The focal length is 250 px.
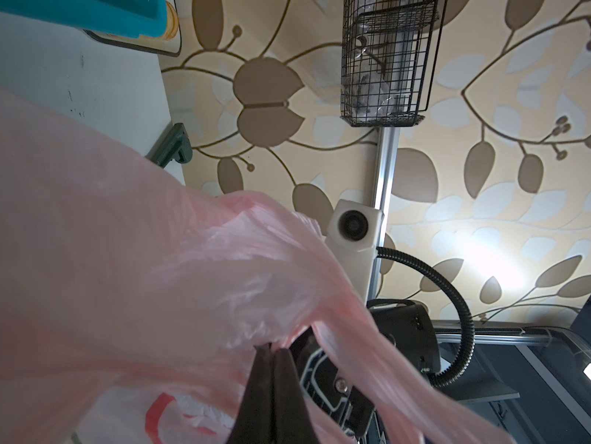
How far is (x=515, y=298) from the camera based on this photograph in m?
0.68

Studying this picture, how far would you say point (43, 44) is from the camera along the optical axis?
0.673ft

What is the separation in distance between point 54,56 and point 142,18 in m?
0.11

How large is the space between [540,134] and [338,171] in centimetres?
37.3

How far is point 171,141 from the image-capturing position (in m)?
0.40

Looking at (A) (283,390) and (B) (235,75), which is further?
(B) (235,75)

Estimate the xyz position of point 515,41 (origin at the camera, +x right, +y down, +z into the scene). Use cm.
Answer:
(36.2, -28.0, 44.6)

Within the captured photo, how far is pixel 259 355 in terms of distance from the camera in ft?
0.28

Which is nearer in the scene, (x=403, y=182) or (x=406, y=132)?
(x=406, y=132)

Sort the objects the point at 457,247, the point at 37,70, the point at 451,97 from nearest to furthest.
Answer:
the point at 37,70 < the point at 451,97 < the point at 457,247

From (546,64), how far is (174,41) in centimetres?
63.6

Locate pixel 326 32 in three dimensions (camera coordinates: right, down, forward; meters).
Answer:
(0.052, -0.310, 0.440)

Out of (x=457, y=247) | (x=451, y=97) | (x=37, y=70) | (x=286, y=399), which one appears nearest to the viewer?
(x=286, y=399)

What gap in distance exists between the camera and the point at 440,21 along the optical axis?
427 mm

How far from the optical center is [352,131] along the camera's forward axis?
0.51 metres

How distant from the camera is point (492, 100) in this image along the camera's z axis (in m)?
0.48

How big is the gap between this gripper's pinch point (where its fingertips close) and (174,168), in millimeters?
432

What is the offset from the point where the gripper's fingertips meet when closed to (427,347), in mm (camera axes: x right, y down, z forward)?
(123, 51, 134)

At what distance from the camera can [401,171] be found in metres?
0.54

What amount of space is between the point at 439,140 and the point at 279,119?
1.039 feet

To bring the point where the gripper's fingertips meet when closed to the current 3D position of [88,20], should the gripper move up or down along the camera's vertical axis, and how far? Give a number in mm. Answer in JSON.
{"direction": "up", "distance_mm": 168}

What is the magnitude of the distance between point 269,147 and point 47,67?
1.175 feet

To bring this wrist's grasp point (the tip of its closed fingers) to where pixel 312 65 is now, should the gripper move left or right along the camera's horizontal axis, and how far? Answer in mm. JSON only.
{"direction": "right", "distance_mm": 38}

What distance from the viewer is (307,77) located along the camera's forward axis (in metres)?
0.47

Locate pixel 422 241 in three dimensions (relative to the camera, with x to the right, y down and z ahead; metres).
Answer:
(0.291, 0.043, 0.608)

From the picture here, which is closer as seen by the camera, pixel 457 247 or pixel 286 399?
pixel 286 399

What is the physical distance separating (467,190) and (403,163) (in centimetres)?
15.1
